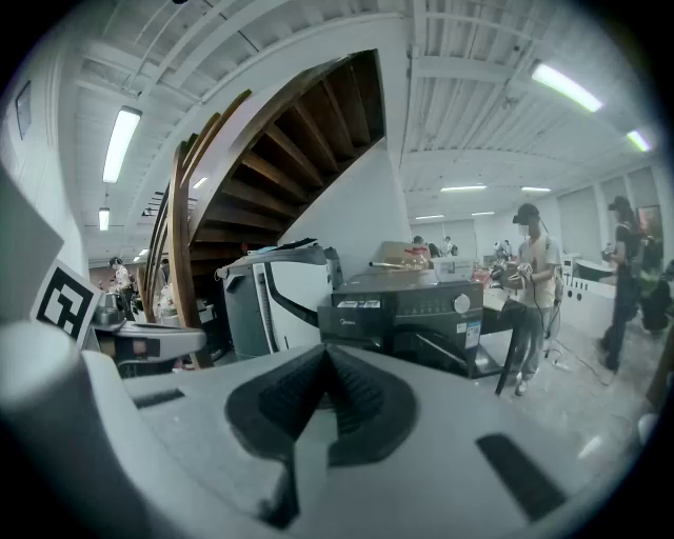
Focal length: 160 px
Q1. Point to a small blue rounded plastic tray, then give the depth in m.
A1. I don't see the small blue rounded plastic tray anywhere in the frame.

